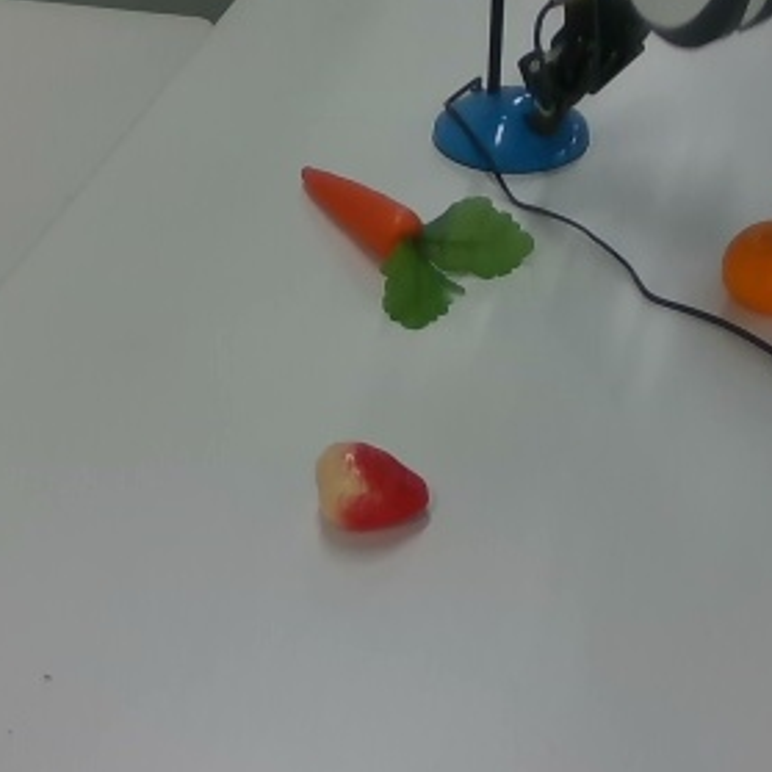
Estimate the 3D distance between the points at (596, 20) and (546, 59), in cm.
5.4
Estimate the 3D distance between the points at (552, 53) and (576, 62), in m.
0.024
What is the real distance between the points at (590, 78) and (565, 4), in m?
0.081
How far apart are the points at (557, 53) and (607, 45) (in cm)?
4.2
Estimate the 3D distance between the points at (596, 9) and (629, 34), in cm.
3.4
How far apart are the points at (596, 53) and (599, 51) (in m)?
0.003
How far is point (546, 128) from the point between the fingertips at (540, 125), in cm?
1.6
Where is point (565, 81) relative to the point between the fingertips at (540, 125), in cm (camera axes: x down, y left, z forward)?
-2.6, -1.0, -6.4
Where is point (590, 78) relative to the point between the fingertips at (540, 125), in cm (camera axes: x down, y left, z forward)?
-2.9, -3.1, -5.9
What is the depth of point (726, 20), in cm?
111.5
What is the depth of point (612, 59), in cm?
136.4
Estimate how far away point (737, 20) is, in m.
1.123
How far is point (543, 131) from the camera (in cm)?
143.1
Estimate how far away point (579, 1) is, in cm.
130.8
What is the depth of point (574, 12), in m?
1.316
